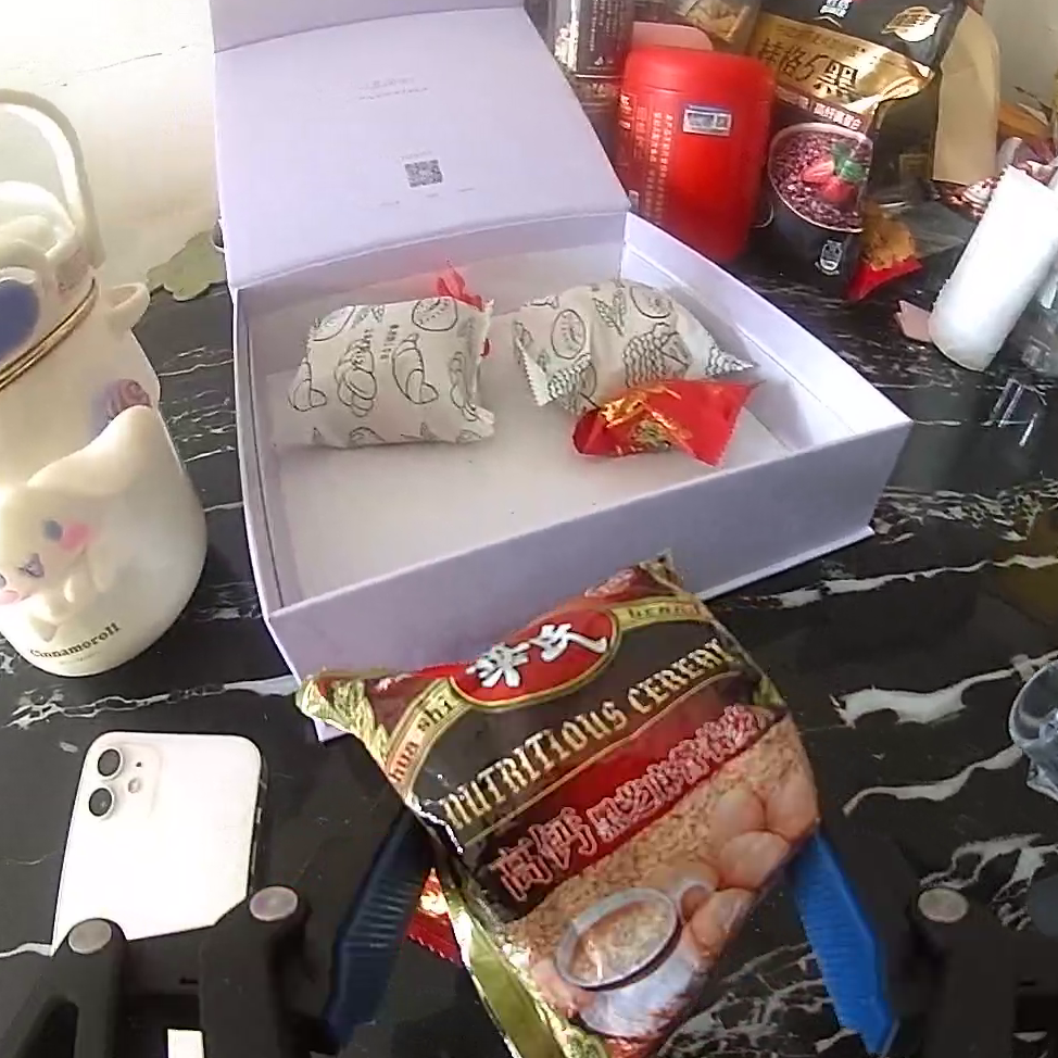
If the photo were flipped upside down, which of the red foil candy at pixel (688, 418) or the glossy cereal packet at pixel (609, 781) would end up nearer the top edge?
The glossy cereal packet
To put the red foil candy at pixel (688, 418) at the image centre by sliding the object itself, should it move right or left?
Left
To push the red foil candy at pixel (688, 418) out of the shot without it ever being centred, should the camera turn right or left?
Left
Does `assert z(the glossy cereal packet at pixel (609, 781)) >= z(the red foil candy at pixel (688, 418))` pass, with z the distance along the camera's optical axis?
No
